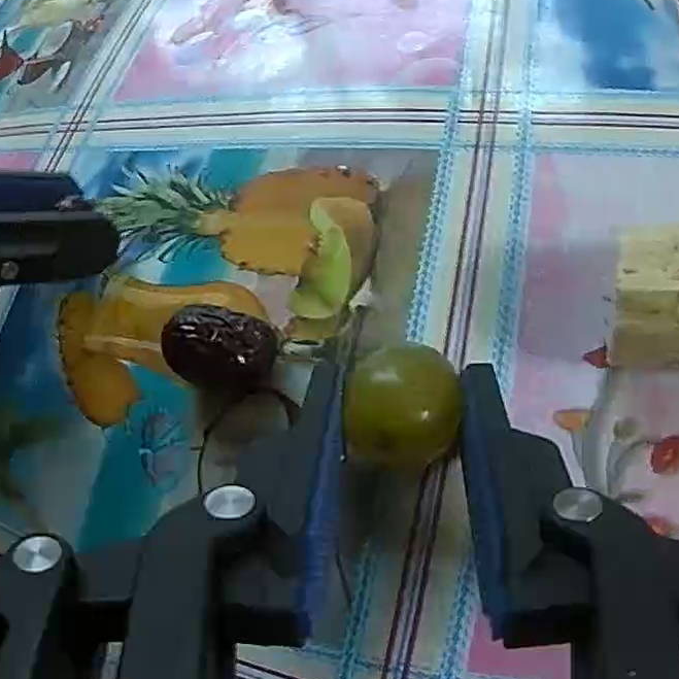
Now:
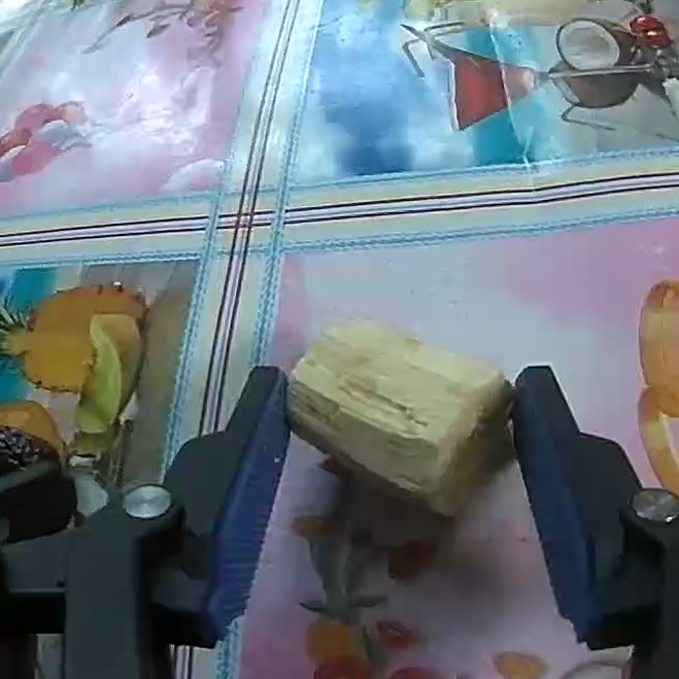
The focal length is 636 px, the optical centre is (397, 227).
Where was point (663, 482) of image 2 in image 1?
out of view
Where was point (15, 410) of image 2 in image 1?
[212, 292]
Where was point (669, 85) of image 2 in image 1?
out of view
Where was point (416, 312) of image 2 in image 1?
[672, 218]
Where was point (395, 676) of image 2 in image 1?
hidden
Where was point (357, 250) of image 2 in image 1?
[609, 156]
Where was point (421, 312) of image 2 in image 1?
[677, 218]
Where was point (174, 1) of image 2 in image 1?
out of view
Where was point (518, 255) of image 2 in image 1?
out of view
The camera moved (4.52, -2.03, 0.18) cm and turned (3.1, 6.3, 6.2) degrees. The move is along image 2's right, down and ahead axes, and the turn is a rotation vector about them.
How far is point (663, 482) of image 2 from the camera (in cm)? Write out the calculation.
Same point in image 1: out of view, so can't triangulate
Depth ≈ 11.2 cm
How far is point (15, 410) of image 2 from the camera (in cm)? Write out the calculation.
Same point in image 1: (212, 292)
Lens distortion: too large to triangulate
Depth ≈ 15.0 cm
